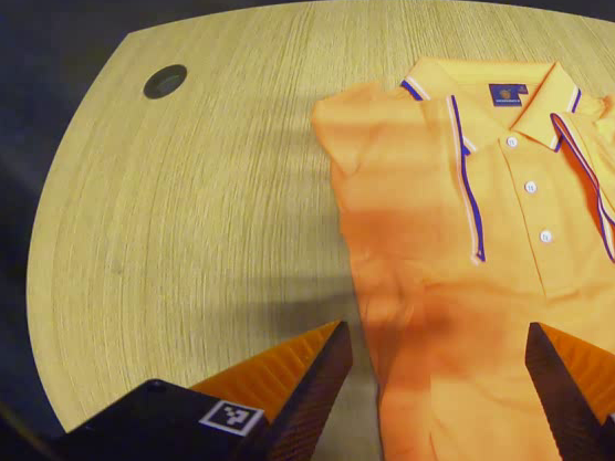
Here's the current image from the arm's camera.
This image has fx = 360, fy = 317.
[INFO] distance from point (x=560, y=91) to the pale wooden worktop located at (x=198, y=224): 0.356 m
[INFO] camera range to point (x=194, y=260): 0.274 m
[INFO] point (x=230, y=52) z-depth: 0.357 m
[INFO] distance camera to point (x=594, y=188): 0.208 m
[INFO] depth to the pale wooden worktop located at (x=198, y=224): 0.283 m
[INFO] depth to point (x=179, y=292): 0.268 m
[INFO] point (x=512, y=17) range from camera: 0.309 m
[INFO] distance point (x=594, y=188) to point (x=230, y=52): 0.405 m
